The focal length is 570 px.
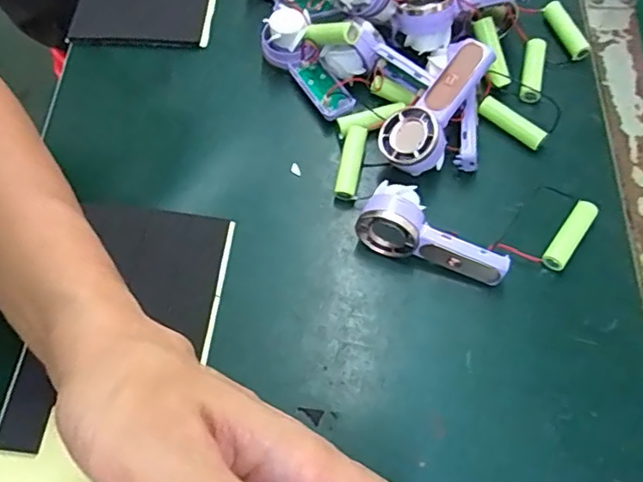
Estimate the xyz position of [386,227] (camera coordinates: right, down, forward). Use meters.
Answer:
(0.040, -0.008, 0.342)

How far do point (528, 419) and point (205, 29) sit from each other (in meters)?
0.360

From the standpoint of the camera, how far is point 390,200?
0.339 m

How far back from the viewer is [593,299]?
34.7cm

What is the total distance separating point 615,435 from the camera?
0.314 meters

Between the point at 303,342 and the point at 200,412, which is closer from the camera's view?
the point at 200,412

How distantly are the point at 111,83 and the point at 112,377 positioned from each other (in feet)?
0.968

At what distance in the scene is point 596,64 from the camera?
42.6 cm

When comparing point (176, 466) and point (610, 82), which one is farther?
point (610, 82)

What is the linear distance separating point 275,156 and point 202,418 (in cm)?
24.6

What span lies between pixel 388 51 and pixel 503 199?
0.130 m

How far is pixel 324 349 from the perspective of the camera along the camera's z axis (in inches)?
13.31

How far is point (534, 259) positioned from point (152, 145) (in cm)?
27.0

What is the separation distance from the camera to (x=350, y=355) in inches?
13.24

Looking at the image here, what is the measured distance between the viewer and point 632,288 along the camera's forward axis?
0.350 metres

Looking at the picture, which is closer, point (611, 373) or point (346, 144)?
point (611, 373)

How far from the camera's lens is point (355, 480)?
0.206 m

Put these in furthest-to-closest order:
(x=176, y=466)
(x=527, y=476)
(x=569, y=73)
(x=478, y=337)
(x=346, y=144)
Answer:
1. (x=569, y=73)
2. (x=346, y=144)
3. (x=478, y=337)
4. (x=527, y=476)
5. (x=176, y=466)

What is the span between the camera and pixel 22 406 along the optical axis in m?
0.320

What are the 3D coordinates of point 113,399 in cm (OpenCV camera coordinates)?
(-6.6, 5.1, 18.5)

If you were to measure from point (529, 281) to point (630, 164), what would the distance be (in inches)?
4.82

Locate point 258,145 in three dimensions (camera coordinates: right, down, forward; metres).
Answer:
(-0.045, -0.068, 0.408)

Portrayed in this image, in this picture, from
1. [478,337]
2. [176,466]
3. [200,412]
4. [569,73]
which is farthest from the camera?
[569,73]
